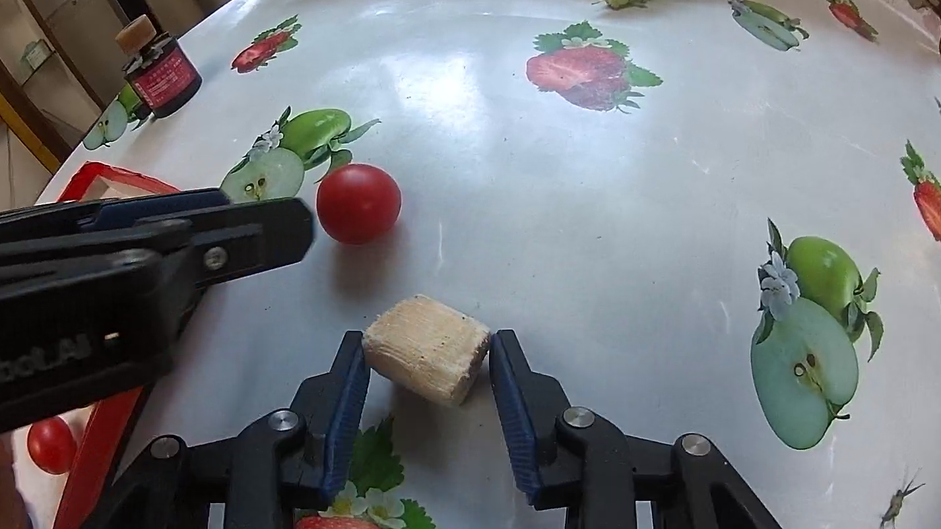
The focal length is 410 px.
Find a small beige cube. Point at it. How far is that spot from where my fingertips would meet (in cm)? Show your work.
Where the fingertips would meet: at (430, 351), depth: about 12.9 cm
Small beige cube: at (421, 343), depth: about 11.0 cm
Ahead = object depth - fingertip depth = 11.0 - 12.9 = -1.9 cm
Right of the fingertips: about -0.2 cm
Down from the fingertips: about -0.8 cm
Straight-line distance = sqrt(ahead^2 + right^2 + down^2) = sqrt((-1.9)^2 + (-0.2)^2 + (-0.8)^2) = 2.1 cm
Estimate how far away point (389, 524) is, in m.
0.11
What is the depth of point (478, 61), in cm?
22.1
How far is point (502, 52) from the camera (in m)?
0.22
